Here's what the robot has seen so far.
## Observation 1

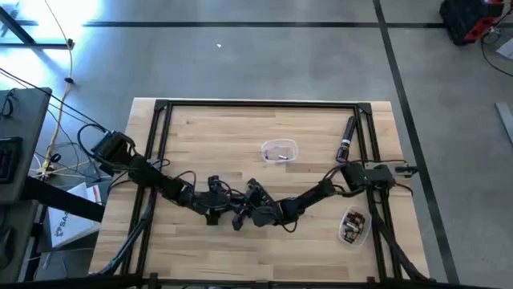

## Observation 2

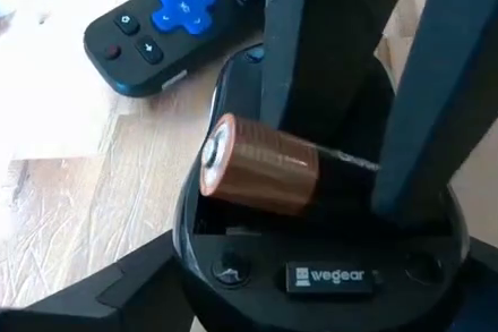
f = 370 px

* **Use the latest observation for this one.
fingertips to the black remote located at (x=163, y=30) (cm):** 10.4
